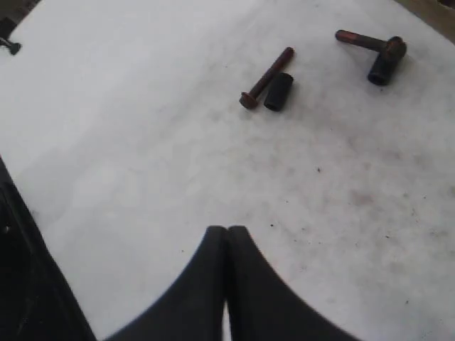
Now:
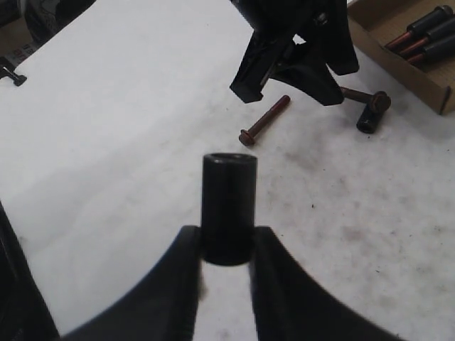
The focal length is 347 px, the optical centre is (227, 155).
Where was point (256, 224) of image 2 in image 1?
[260, 191]
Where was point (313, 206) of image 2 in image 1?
[319, 170]
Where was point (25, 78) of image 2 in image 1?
[19, 46]
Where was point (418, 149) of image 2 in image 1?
[436, 101]
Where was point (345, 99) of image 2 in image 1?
[355, 47]
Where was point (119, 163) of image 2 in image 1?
[119, 131]
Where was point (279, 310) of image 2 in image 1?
on the gripper
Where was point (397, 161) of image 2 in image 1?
[412, 116]
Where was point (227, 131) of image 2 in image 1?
[227, 92]
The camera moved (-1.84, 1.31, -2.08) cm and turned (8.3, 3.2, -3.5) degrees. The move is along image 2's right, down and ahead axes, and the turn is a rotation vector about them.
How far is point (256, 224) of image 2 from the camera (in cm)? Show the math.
Match in image 1: (260, 191)
Lens distortion: small
With the camera's turn undone = (260, 191) rotated by (-8.3, -3.2, 3.5) degrees = (237, 244)
Disparity in y = 244 - 224 = 20 px
Pixels from centre = 244 - 155 = 89 px
Depth = (focal length * move down - pixels from centre * move ahead) / disparity = (347 * 1.31 - 89 * (-2.08)) / 20 = (454.57 - (-185.12)) / 20 = 639.69 / 20 = 32.0 cm
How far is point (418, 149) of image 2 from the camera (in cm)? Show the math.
Match in image 1: (436, 101)
Lens distortion: small
With the camera's turn undone = (436, 101) rotated by (-8.3, -3.2, 3.5) degrees = (410, 164)
Disparity in y = 164 - 149 = 15 px
Pixels from centre = 164 - 155 = 9 px
Depth = (focal length * move down - pixels from centre * move ahead) / disparity = (347 * 1.31 - 9 * (-2.08)) / 15 = (454.57 - (-18.72)) / 15 = 473.29 / 15 = 31.6 cm
